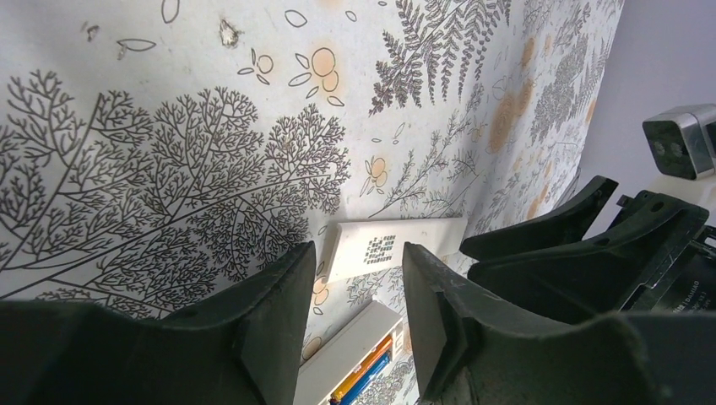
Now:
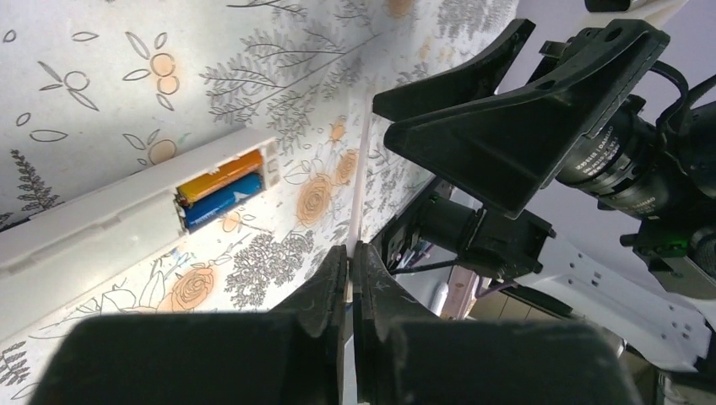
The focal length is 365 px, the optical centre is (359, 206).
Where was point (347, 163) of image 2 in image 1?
hidden
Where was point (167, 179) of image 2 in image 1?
[322, 384]
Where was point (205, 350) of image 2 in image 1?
on the gripper
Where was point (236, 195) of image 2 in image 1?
[371, 377]
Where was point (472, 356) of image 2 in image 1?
on the gripper
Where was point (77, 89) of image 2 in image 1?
hidden
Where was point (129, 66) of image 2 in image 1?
hidden
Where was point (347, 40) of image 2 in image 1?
[455, 192]
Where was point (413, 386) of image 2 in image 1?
on the gripper
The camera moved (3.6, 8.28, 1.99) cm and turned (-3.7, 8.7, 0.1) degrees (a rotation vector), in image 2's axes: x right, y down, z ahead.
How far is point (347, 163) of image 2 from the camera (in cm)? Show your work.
Same point in image 1: hidden, so can't triangulate
Estimated depth ~ 29.5 cm
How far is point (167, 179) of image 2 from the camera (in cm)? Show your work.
Same point in image 1: (322, 384)
Lens distortion: small
Without the rotation = (322, 384) rotated by (3.7, -8.7, -0.1) degrees = (267, 360)
Parallax in y = 360 - 179 = 181 px
Pixels from centre = 360 - 206 = 154 px
Depth = (focal length * move down - pixels from centre * move ahead) / parallax = (365 * 8.28 - 154 * 1.99) / 181 = (3022.2 - 306.46) / 181 = 2715.74 / 181 = 15.0 cm
